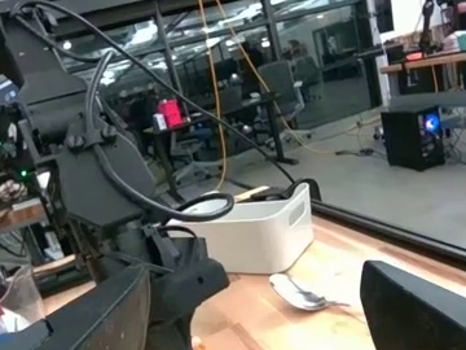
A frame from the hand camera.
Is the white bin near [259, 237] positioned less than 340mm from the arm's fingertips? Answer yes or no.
No
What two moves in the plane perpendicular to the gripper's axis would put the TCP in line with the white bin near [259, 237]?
Right by 33mm; down by 163mm
